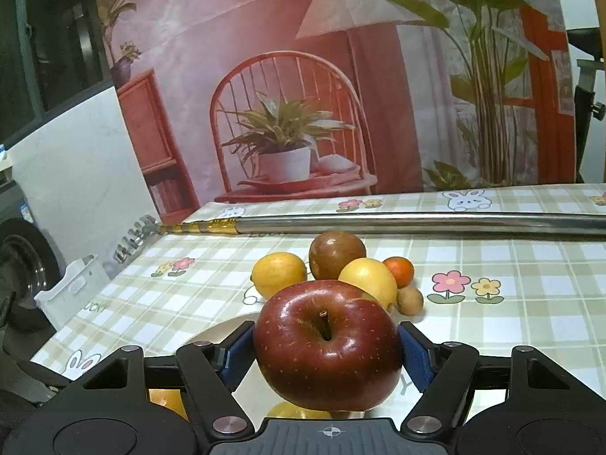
Q: Does the red apple have a width above 4 centimetres?
[1] No [2] Yes
A: 2
Q: Relative to the lemon located at (275,271), where is the red apple located at (326,343) along the camera's left/right, up/down and forward/back axes?
[1] left by 5.7 centimetres, down by 1.1 centimetres and back by 23.7 centimetres [2] right by 5.7 centimetres, down by 1.1 centimetres and back by 23.7 centimetres
A: 2
Q: If the robot picked up the brown fruit located at (332,249) and carried it over to the red apple, would it move up or down in the image?
[1] down [2] up
A: 1
Q: Compared with the red apple, is the brown fruit located at (332,249) closer to the camera or farther from it?
[1] farther [2] closer
A: 1
